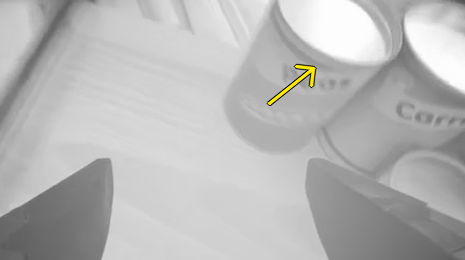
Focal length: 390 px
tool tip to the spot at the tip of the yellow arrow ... 4.2 inches
